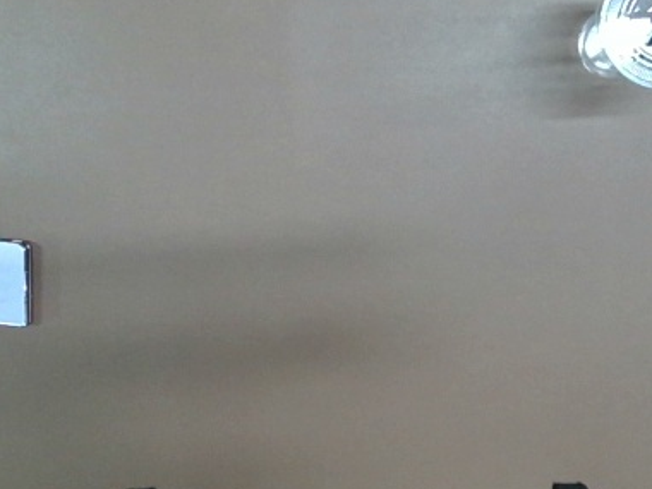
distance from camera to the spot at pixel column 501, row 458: 0.675 m
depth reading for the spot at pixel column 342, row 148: 0.641 m
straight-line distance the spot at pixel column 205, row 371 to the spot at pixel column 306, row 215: 0.196 m
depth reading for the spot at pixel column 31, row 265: 0.702 m
